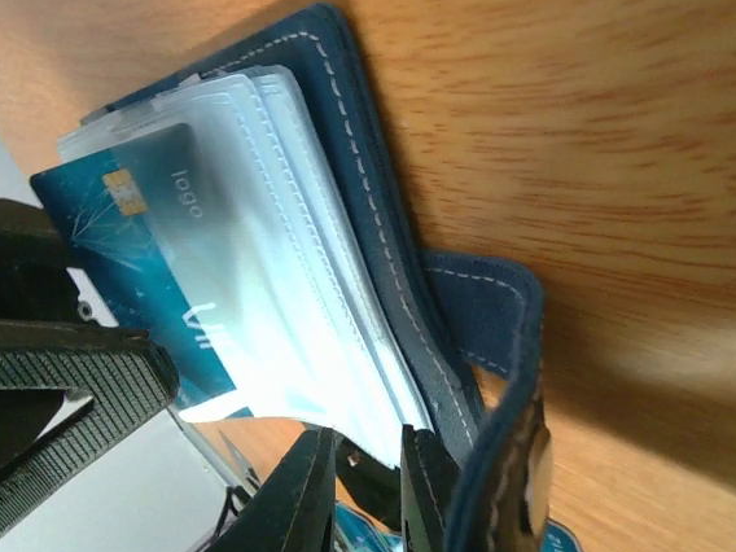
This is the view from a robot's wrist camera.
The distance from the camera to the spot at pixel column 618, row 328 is 6.4cm.
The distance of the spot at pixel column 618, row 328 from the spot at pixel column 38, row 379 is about 10.1cm.
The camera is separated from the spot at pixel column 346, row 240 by 8.5cm.
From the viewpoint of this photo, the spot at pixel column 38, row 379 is 9.6cm away.
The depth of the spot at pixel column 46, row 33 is 17.3cm.
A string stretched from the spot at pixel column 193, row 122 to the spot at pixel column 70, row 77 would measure 12.6cm.
